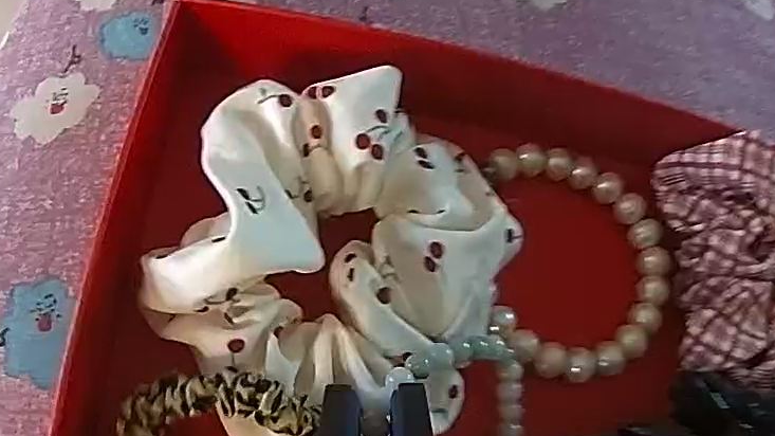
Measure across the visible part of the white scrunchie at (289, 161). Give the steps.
Actual size ≈ 6.8 cm
Opposite edges: (208, 178), (491, 307)
Size in the image = √((491 - 208)² + (307 - 178)²) = 311 px
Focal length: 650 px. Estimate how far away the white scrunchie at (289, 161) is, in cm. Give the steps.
Depth = focal length · actual size / size in the image = 650 · 6.8 / 311 = 14.2 cm
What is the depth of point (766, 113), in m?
0.22
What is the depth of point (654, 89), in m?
0.21
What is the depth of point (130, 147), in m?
0.14
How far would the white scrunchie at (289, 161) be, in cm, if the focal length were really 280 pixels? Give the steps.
Depth = focal length · actual size / size in the image = 280 · 6.8 / 311 = 6.1 cm
